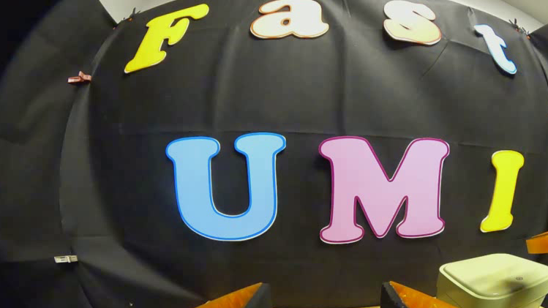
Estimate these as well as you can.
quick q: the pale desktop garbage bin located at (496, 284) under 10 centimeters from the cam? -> no
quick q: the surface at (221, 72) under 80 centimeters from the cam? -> yes
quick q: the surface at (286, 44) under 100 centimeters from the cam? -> yes
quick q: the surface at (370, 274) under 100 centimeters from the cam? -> yes
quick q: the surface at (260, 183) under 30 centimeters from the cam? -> no
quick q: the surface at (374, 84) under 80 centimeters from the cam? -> yes
